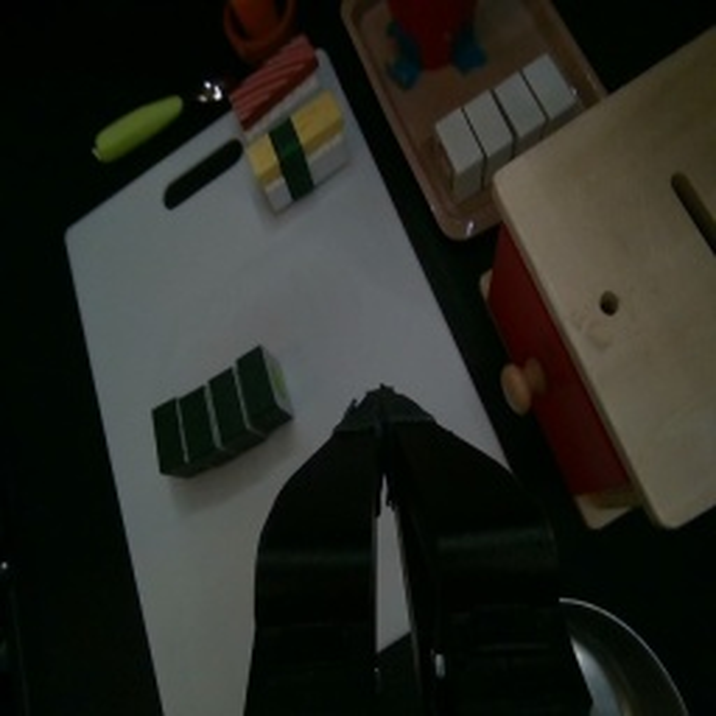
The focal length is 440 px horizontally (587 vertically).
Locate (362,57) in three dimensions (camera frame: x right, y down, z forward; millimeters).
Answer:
(3, -204, 384)

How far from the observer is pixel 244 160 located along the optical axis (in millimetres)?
403

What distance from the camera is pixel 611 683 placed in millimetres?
258

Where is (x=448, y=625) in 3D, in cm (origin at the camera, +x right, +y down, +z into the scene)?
(1.5, 3.2, 7.2)

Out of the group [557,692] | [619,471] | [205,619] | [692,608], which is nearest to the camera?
[557,692]

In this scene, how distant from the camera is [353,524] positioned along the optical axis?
7.7 centimetres

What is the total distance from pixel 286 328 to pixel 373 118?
159 mm

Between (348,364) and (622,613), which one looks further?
(348,364)

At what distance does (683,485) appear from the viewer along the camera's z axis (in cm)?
17.8

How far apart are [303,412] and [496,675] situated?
282mm

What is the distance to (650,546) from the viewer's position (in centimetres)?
27.5

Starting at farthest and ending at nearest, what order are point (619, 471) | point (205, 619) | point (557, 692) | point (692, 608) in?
1. point (205, 619)
2. point (692, 608)
3. point (619, 471)
4. point (557, 692)

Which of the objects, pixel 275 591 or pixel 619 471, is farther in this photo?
pixel 619 471

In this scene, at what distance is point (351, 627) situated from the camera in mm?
72

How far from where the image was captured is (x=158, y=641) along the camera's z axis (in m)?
0.33

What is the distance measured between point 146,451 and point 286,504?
0.32 metres

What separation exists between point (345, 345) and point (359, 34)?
21.5cm

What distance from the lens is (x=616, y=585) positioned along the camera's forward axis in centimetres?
27.4

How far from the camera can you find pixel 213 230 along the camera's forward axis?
0.39 metres

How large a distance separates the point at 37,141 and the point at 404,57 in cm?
39.2

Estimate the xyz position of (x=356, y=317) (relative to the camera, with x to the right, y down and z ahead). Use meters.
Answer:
(-0.001, -0.030, 0.348)

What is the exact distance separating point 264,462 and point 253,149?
0.19 meters

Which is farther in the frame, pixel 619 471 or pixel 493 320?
pixel 493 320
